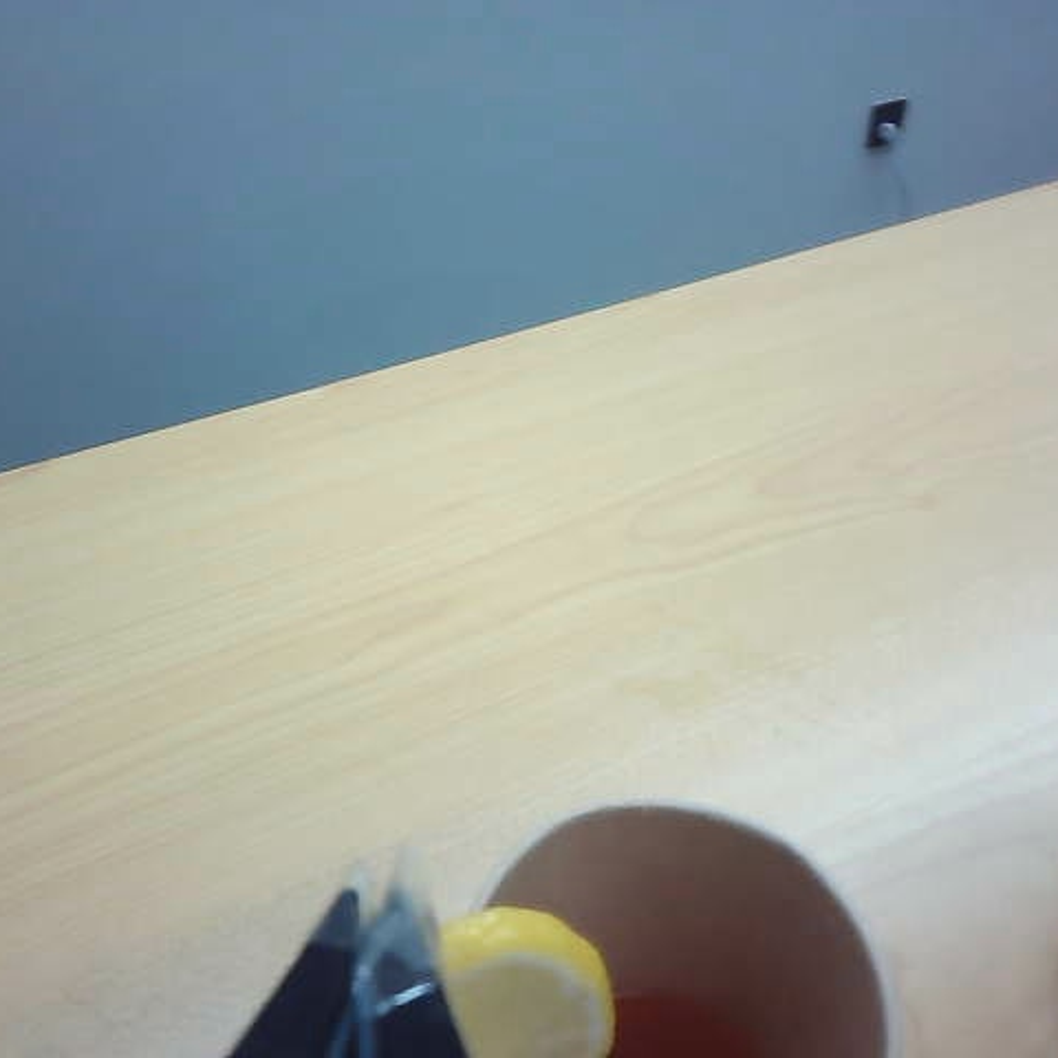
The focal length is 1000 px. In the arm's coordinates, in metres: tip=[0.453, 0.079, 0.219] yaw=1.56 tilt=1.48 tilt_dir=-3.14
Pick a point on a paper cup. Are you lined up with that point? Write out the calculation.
Paper cup: pixel (781, 904)
Going straight down, the gripper lands: below the image
Gap right in the image ~ 0.058 m
Gap up in the image ~ 0.065 m
Image right, in the arm's axes = (cos(yaw), sin(yaw)) = (cos(1.56), sin(1.56)) = (0.011, 1.000)
Image up, in the arm's axes = (-sin(yaw), cos(yaw)) = (-1.000, 0.011)
Move = gap right * image right + gap up * image up = 0.058 * (0.011, 1.000) + 0.065 * (-1.000, 0.011) = (-0.064, 0.059) m
New position = tip + move = (0.453, 0.079) + (-0.064, 0.059) = (0.389, 0.138) m
Length of the move = sqrt((-0.064)**2 + 0.059**2) = 0.087 m
Lined up (within 0.02 m)? 0.087 >= 0.02, so no
